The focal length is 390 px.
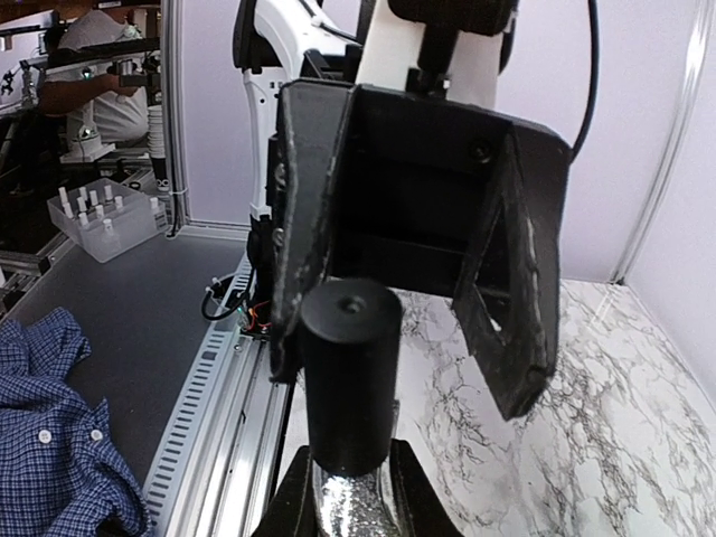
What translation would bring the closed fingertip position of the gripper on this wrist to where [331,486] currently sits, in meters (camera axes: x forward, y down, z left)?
(-0.023, -0.007, 0.005)

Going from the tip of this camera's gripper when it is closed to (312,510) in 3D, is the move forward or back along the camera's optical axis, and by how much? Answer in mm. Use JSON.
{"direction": "back", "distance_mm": 30}

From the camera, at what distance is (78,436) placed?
28.6 centimetres

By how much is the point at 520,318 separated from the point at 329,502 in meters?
0.05

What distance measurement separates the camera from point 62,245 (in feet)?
2.11

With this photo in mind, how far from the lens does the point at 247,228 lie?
2.507ft

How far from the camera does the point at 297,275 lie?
0.216 feet

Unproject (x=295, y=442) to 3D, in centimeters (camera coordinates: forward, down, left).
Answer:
(38.7, 19.2, 5.7)

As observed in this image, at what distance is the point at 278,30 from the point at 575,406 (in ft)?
1.92

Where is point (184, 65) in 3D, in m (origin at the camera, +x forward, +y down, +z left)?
(0.603, -0.367, 0.302)

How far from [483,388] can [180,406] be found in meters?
0.38

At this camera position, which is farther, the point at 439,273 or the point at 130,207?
the point at 130,207

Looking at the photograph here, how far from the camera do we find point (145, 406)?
39.4cm

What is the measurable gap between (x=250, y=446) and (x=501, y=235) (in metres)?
0.37

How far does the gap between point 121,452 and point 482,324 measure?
415 mm

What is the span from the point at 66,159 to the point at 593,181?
1.51m

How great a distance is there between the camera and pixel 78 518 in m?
0.20

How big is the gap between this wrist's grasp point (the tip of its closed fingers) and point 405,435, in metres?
0.35

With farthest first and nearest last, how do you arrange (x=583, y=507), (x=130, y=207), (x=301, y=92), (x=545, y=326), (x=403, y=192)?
(x=130, y=207)
(x=583, y=507)
(x=403, y=192)
(x=301, y=92)
(x=545, y=326)

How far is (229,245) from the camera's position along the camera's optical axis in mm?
711

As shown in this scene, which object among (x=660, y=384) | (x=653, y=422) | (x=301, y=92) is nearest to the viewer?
(x=301, y=92)

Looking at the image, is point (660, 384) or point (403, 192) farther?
point (660, 384)

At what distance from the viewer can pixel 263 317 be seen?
1.740ft

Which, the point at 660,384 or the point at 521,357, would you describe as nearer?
the point at 521,357

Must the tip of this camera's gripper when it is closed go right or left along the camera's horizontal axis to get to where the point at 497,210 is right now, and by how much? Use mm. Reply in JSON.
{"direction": "right", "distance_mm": 42}

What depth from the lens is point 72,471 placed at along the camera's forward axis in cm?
26.8

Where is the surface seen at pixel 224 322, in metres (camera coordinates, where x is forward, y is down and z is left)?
(0.534, 0.083, 0.179)
